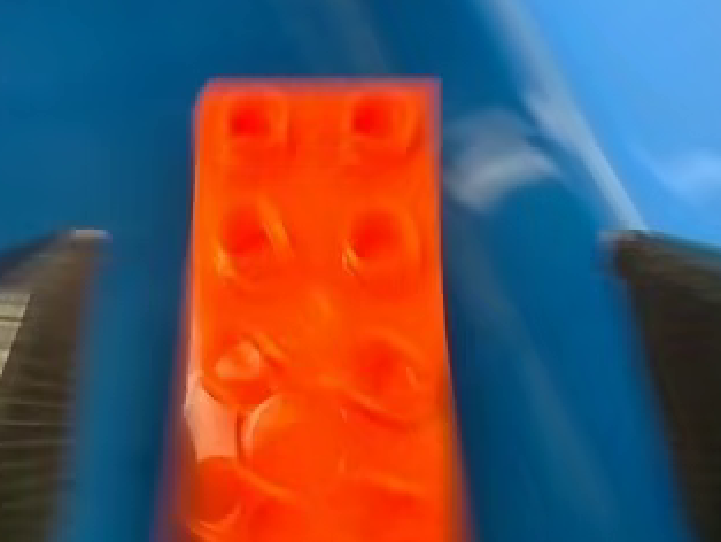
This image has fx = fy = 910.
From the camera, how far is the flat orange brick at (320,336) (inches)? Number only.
4.3
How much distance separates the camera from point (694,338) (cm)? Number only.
8.7
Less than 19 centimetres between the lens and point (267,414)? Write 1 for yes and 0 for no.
1
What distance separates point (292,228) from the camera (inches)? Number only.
4.5
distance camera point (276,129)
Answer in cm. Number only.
11.8
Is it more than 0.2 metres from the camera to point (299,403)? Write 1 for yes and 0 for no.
0
